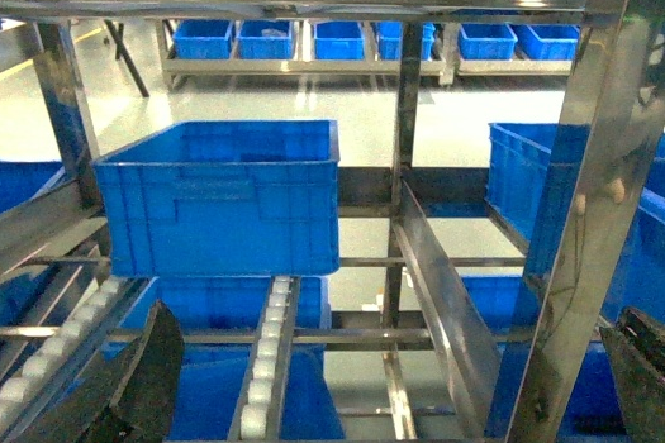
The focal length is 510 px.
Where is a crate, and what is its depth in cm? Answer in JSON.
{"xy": [208, 199], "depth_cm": 66.3}
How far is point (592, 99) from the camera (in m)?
0.257
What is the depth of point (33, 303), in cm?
101.3
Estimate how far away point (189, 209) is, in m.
0.667
